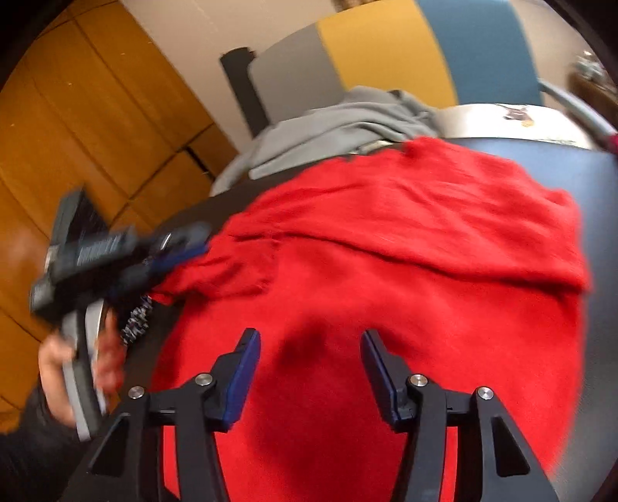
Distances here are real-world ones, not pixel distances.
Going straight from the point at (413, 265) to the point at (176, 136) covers 52.6in.
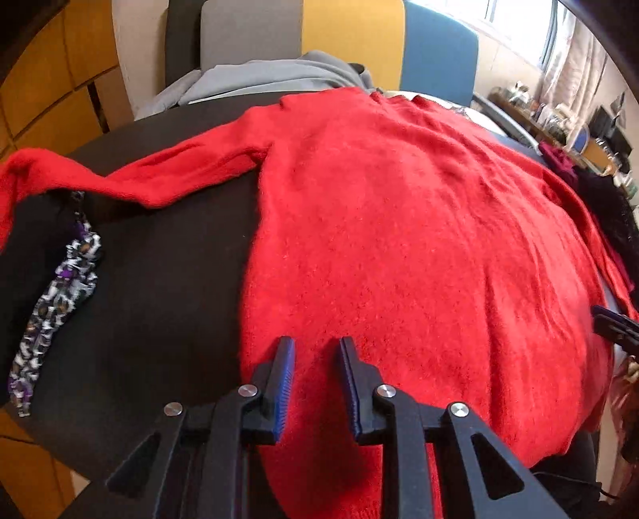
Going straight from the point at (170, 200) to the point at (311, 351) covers 7.1in.
